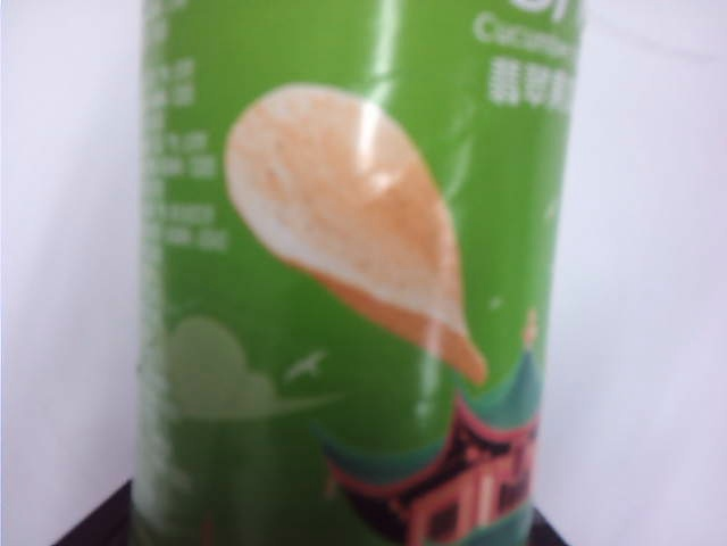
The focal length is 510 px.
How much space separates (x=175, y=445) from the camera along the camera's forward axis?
0.220 ft

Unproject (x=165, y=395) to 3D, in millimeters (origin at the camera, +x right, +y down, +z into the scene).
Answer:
(-27, 16, 68)

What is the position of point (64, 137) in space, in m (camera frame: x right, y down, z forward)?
(-0.069, -0.031, 0.116)

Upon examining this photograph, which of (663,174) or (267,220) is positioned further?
(663,174)

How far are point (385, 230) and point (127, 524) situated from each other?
0.191 ft

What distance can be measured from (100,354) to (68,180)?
40 mm

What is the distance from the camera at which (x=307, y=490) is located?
6.0 cm

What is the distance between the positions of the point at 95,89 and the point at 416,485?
0.11 m

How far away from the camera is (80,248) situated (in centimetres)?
11.9

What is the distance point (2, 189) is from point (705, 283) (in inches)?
6.47

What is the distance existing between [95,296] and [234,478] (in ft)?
0.26

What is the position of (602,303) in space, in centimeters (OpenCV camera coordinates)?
(5.5, 0.7, 12.4)

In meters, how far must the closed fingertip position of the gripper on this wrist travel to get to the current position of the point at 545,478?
0.06

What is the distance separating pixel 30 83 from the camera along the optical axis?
0.376 feet

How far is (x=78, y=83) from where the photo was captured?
11.5cm

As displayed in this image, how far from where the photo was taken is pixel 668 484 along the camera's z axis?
0.13 metres

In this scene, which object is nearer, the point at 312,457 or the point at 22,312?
the point at 312,457

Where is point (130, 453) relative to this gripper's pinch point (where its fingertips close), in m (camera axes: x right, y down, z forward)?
(-0.049, 0.005, 0.030)

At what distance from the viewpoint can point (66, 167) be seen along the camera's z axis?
117 millimetres

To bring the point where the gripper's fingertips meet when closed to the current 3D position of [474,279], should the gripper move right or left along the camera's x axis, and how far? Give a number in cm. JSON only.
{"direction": "right", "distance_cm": 2.2}

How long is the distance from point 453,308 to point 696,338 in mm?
93

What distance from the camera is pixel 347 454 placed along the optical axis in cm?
6.0

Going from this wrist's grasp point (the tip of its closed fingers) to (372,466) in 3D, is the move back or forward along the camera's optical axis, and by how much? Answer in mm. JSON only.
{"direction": "back", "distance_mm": 34}

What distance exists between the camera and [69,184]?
11.7cm

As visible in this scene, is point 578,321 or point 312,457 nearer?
point 312,457
